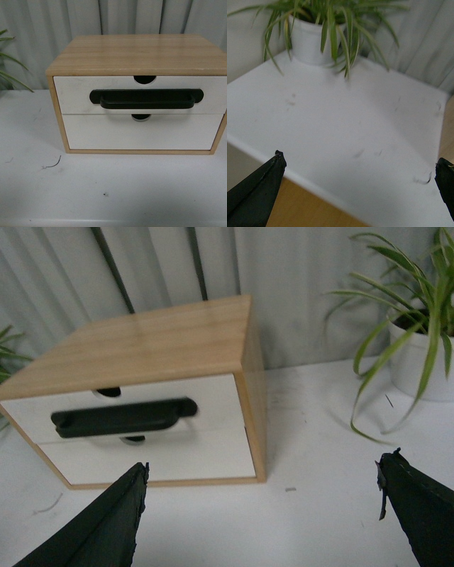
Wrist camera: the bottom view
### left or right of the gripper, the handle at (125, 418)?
left

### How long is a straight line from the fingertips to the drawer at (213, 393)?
about 21.5cm

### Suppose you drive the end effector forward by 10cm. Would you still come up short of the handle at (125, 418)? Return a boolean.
true

